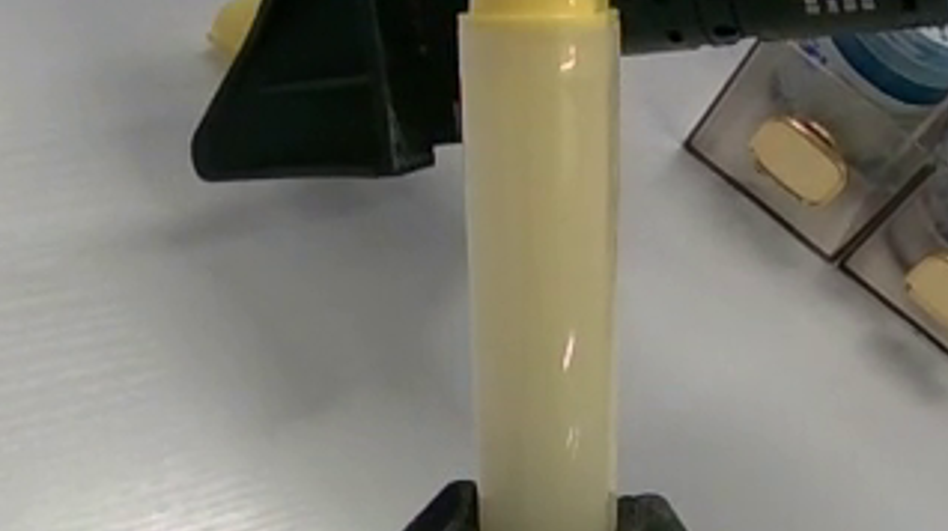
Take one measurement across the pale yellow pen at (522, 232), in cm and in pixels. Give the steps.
True size ≈ 1.4 cm
Endpoints: (466, 232), (615, 232)
Size in pixels = 615 − 466 = 149 px
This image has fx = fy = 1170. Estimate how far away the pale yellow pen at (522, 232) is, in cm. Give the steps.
Distance = focal length × true size ÷ size in pixels = 1170 × 1.4 ÷ 149 = 11.0 cm
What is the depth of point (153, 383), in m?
0.31
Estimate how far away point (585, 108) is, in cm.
10.5
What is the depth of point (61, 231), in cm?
32.5
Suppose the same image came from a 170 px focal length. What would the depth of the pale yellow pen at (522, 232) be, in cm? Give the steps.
Distance = focal length × true size ÷ size in pixels = 170 × 1.4 ÷ 149 = 1.6 cm
